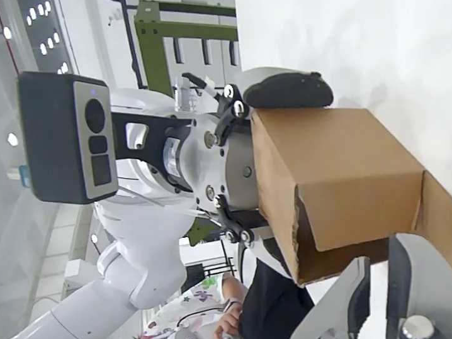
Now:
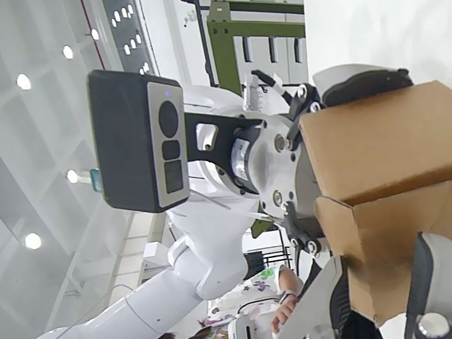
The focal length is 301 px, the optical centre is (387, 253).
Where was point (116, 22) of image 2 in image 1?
[31, 20]
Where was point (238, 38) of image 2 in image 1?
[168, 39]
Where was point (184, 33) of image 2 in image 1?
[108, 32]
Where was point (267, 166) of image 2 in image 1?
[198, 163]
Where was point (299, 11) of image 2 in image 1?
[232, 14]
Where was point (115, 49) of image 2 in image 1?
[30, 48]
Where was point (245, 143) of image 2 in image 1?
[176, 141]
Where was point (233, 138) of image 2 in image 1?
[164, 137]
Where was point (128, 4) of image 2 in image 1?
[46, 0]
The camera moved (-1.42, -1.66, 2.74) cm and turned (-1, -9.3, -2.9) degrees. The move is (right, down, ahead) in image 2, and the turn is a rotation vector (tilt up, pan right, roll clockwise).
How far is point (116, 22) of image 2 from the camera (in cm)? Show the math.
Same point in image 1: (31, 20)
Lens distortion: too large to triangulate
Depth ≈ 463.9 cm
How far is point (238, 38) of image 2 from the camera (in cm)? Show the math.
Same point in image 1: (168, 39)
Lens distortion: too large to triangulate
Depth ≈ 72.4 cm
